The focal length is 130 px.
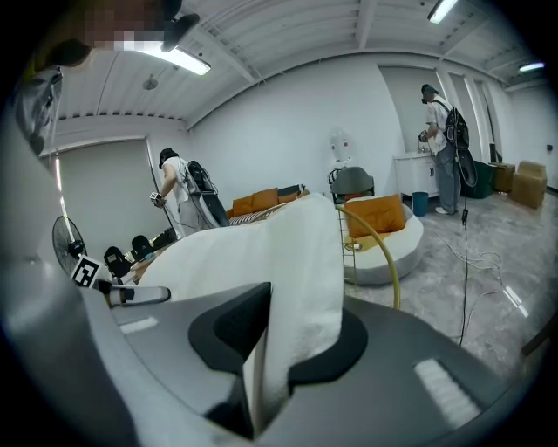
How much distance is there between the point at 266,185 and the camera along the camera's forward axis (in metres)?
2.516

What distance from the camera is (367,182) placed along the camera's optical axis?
1194 mm

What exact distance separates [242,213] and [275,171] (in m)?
1.038

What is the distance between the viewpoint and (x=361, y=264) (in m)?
0.802

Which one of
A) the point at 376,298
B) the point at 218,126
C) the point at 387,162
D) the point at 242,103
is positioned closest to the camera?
the point at 376,298

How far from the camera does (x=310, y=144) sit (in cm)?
201.6

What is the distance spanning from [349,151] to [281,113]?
133.8 cm

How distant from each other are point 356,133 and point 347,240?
1.829m

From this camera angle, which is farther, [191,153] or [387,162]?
[191,153]

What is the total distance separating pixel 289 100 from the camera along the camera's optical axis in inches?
71.56

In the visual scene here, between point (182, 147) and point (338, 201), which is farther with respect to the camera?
point (182, 147)

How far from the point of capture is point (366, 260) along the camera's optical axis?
2.605ft

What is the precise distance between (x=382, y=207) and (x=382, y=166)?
4.425 feet

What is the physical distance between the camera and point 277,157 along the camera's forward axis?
2259mm

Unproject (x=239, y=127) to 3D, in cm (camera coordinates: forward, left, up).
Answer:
(222.6, 83.7, 185.0)

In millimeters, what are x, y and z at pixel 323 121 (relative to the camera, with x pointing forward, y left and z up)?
(1818, -683, 1621)

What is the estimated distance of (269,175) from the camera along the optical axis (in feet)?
7.940
